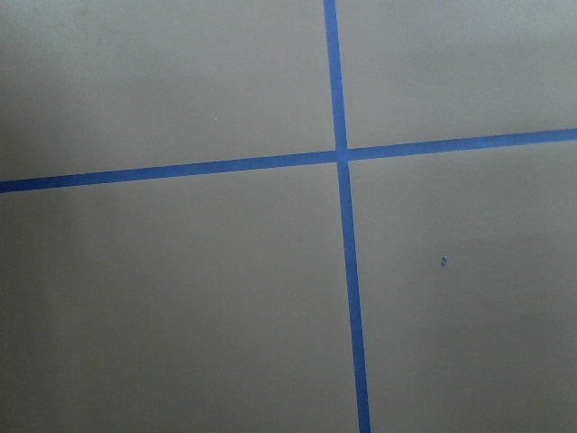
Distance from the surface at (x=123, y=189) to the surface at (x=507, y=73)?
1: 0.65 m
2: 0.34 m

2

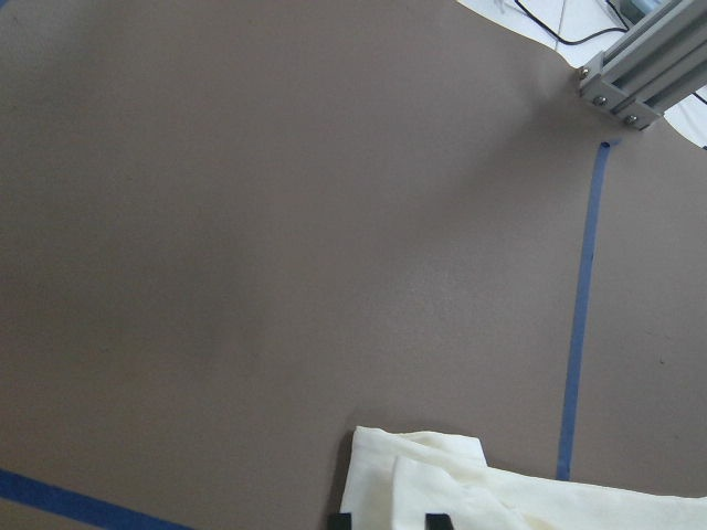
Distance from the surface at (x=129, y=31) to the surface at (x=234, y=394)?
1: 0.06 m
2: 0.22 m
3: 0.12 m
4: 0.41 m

2

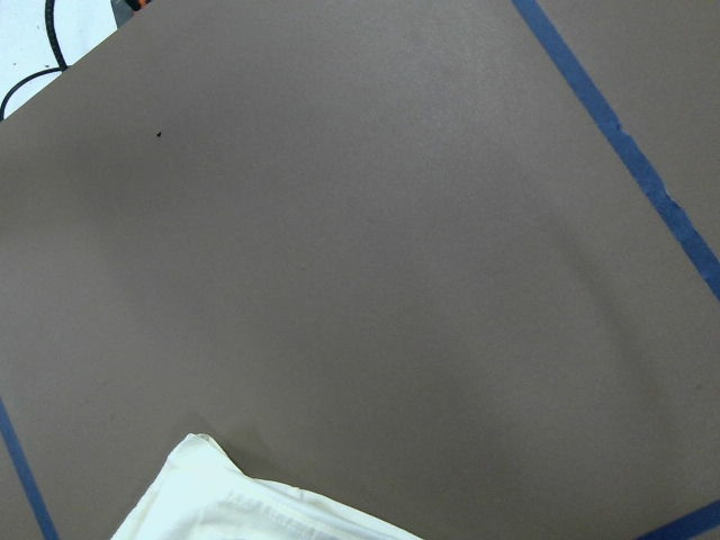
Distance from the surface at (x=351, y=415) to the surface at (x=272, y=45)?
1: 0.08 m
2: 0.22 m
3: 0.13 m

2

